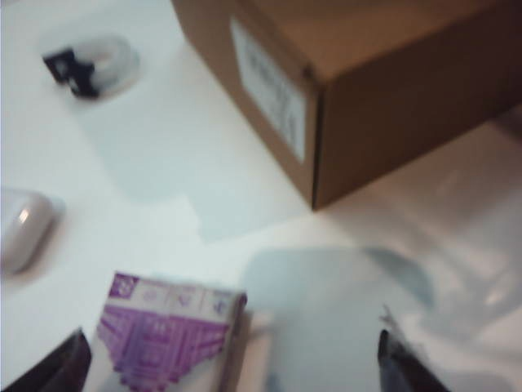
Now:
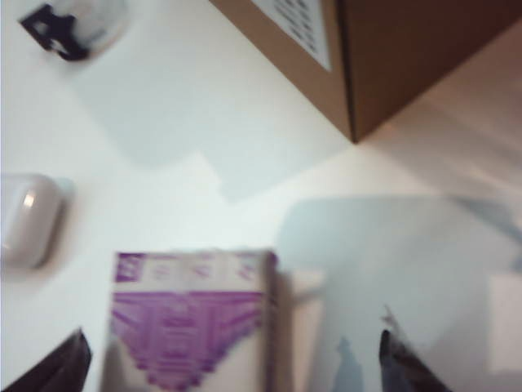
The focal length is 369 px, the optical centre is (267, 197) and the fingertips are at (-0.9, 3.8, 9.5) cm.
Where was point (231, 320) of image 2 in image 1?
[199, 344]
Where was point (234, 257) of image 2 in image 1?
[212, 293]
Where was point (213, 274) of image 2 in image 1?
[192, 304]
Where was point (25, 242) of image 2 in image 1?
[14, 249]
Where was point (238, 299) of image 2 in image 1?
[209, 328]
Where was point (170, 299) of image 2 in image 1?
[152, 318]
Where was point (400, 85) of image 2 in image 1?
[353, 175]
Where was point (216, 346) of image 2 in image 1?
[184, 362]
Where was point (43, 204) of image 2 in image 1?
[36, 219]
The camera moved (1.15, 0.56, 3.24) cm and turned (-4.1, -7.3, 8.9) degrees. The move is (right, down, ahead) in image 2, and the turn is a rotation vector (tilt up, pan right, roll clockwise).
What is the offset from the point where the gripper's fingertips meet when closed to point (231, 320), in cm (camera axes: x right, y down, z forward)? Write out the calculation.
In image 1: (199, 344)
Lens distortion: small
Corrected for the turn = (199, 344) rotated by (4.1, 7.3, -8.9) degrees = (268, 318)
Parallax in x = 268 - 231 = 37 px
Pixels from centre = 268 - 267 = 1 px
Depth = (focal length * move right - pixels from centre * move ahead) / parallax = (369 * 1.15 - 1 * 3.24) / 37 = (424.35 - 3.24) / 37 = 421.11 / 37 = 11.4 cm
Right of the camera = (x - centre x) * depth / focal length = (231 - 267) * 11.4 / 369 = -1.1 cm
Down from the camera = (y - centre y) * depth / focal length = (320 - 197) * 11.4 / 369 = 3.8 cm
From the fingertips = (right, down, depth) - fingertips = (-1.1, 3.8, 11.4) - (-0.9, 3.8, 9.5) = (-0.2, 0.0, 1.9) cm
Would the fingertips close on that exact spot? no
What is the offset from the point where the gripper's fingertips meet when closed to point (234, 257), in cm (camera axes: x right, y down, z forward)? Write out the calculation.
In image 1: (212, 293)
Lens distortion: small
Corrected for the turn = (212, 293) rotated by (4.1, 7.3, -8.9) degrees = (273, 268)
Parallax in x = 273 - 234 = 39 px
Pixels from centre = 273 - 267 = 6 px
Depth = (focal length * move right - pixels from centre * move ahead) / parallax = (369 * 1.15 - 6 * 3.24) / 39 = (424.35 - 19.44) / 39 = 404.91 / 39 = 10.4 cm
Right of the camera = (x - centre x) * depth / focal length = (234 - 267) * 10.4 / 369 = -0.9 cm
Down from the camera = (y - centre y) * depth / focal length = (257 - 197) * 10.4 / 369 = 1.7 cm
From the fingertips = (right, down, depth) - fingertips = (-0.9, 1.7, 10.4) - (-0.9, 3.8, 9.5) = (0.0, -2.1, 0.9) cm
Would the fingertips close on that exact spot? no
